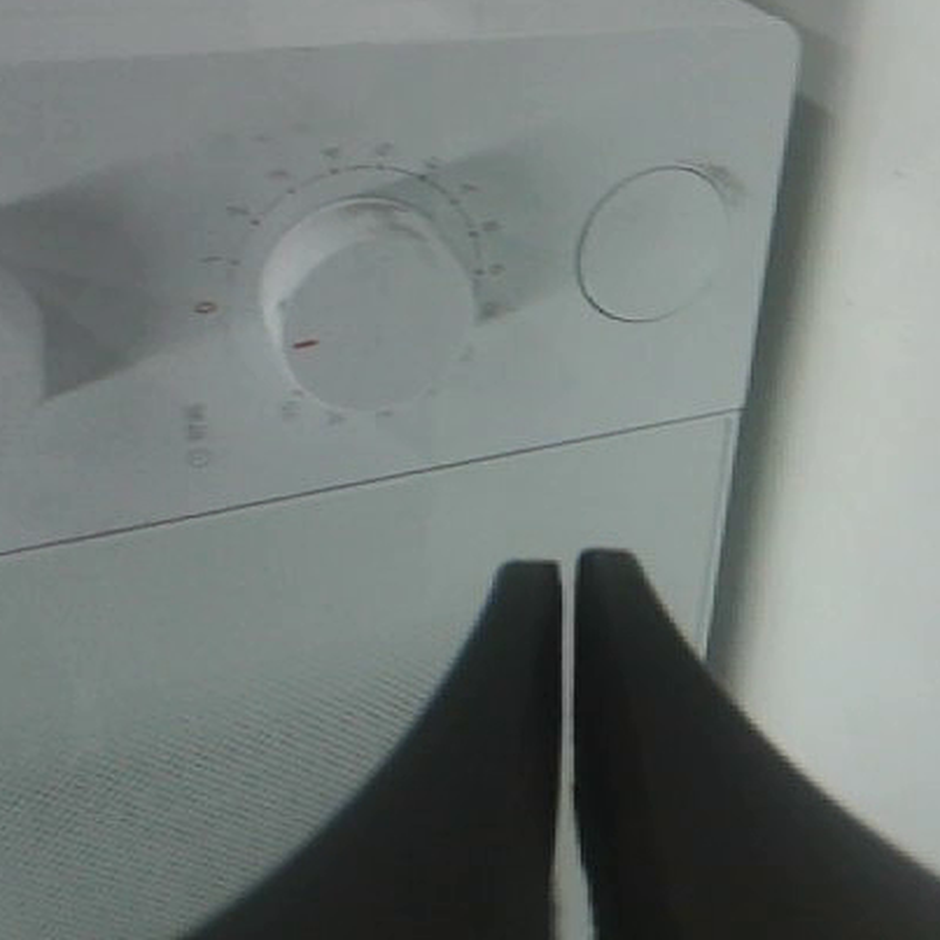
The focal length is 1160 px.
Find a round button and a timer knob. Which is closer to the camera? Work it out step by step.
Round button: at (654, 239), depth ≈ 23.9 cm
Timer knob: at (369, 299), depth ≈ 20.6 cm
Compare the depths: 20.6 < 23.9
Closer: timer knob
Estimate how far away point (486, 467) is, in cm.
25.4
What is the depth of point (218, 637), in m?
0.25
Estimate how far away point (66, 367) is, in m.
0.21
